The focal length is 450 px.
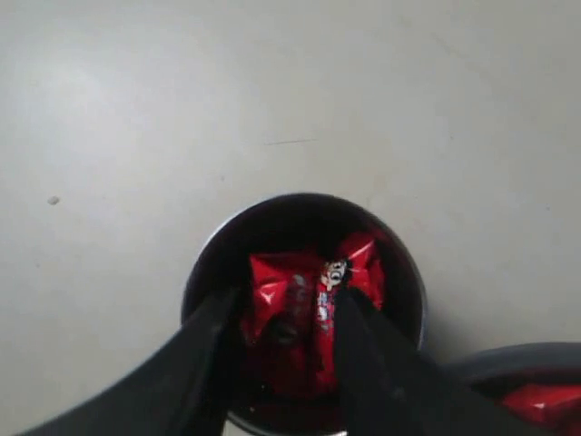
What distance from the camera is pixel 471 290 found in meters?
0.195

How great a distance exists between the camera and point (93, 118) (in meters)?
0.224

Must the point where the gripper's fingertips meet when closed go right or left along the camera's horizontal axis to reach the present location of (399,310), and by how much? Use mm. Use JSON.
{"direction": "right", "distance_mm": 33}

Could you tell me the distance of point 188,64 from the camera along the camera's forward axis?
22.9cm

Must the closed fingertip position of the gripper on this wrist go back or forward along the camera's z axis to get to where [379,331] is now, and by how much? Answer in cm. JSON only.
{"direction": "back", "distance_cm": 2.8}

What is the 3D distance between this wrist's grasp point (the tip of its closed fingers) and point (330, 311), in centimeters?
1.7

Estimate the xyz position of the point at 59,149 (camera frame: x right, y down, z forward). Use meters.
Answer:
(-0.112, -0.024, 0.221)

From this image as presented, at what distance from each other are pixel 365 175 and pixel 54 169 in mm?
149

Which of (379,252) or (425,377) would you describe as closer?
(425,377)

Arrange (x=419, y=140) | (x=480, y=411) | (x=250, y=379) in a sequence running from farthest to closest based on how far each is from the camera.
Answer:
(x=419, y=140)
(x=250, y=379)
(x=480, y=411)

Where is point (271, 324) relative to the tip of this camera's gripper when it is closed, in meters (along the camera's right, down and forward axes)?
(-0.004, 0.005, 0.011)

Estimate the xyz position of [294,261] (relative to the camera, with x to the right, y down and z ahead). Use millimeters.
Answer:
(2, 20, 141)

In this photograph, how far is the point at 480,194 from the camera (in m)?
0.205

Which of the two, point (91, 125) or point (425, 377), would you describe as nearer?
point (425, 377)

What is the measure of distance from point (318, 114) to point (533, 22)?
0.118 m

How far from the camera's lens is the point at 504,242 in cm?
19.9

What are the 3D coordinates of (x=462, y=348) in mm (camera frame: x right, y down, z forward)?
(73, 63, 189)

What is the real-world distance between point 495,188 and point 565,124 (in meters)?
0.047

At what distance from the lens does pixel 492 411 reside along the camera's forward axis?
0.066 metres

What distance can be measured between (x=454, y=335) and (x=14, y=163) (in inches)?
8.63

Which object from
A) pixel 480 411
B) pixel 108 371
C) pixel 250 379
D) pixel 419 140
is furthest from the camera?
pixel 419 140

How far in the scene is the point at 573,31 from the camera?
224 millimetres

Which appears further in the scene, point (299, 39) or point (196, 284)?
point (299, 39)

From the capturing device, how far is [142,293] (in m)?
0.201

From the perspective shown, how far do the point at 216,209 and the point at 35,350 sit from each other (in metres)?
0.099

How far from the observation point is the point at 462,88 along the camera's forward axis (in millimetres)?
219

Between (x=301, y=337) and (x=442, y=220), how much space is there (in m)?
0.102
